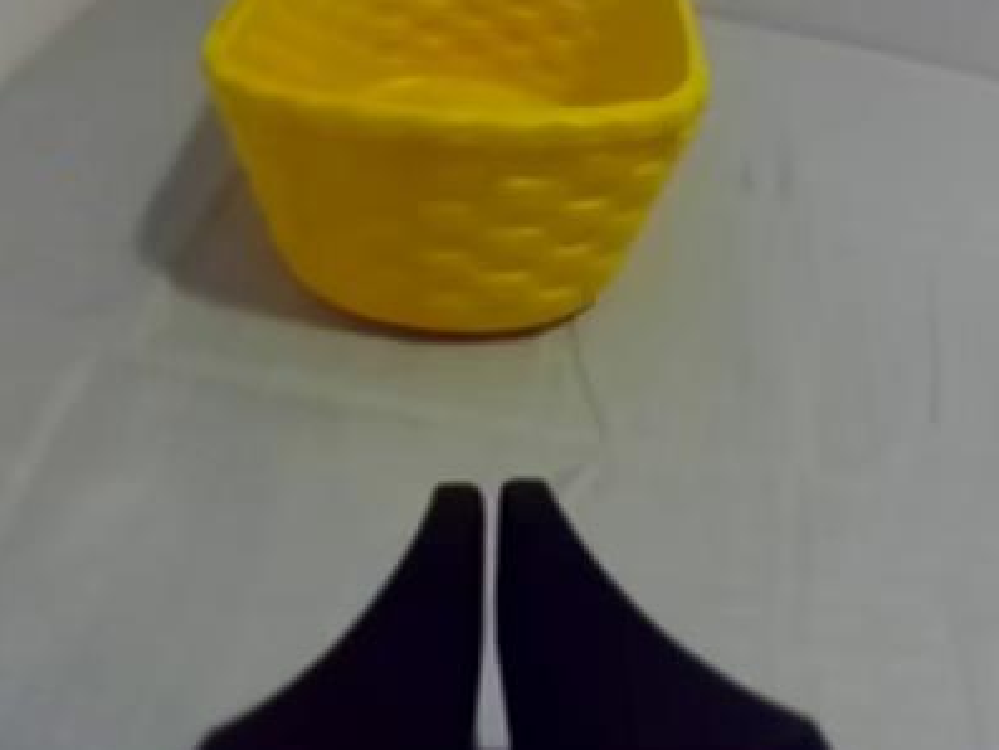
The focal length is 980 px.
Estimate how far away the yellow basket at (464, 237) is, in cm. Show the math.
True size ≈ 17.8 cm
Opposite edges: (218, 107), (701, 119)
Apparent size = √((701 − 218)² + (119 − 107)²) = 483 px
Depth = focal length × true size / apparent size = 980 × 17.8 / 483 = 36.1 cm
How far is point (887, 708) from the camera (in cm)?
29.0
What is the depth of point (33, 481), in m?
0.351
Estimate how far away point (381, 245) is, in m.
0.369
